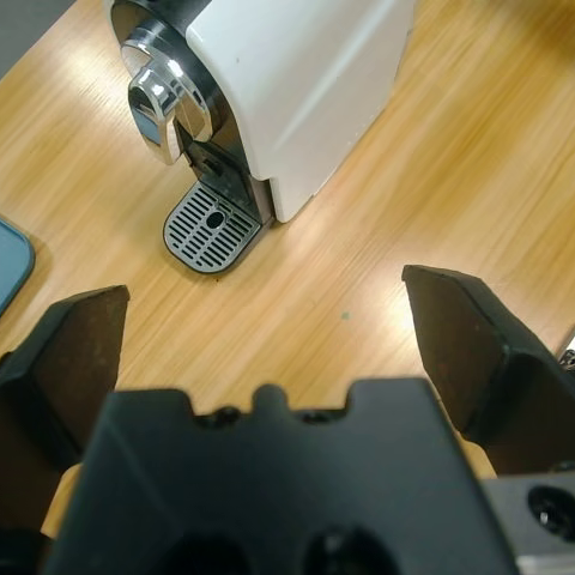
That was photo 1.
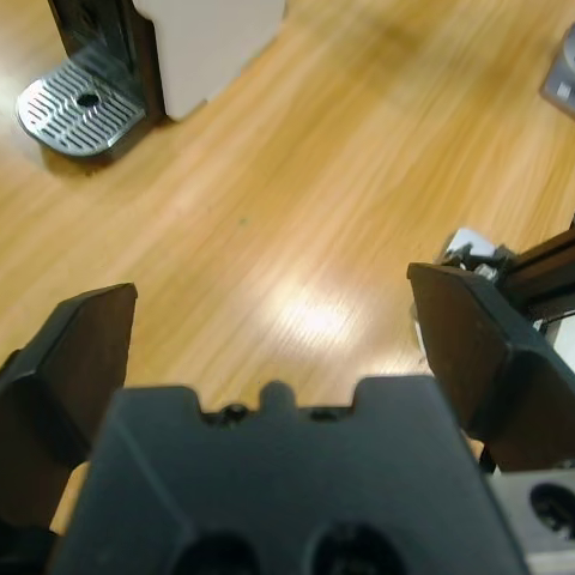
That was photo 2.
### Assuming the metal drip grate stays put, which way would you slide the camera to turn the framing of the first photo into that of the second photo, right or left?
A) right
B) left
A

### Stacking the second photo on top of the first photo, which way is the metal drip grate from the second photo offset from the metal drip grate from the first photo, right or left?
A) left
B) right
A

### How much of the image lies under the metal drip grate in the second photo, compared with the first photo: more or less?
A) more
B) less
A

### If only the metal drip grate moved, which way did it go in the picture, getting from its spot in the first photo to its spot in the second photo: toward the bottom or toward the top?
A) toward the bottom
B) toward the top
B

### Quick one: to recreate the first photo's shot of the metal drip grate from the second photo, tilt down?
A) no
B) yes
A

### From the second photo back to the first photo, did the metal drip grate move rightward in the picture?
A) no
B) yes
B

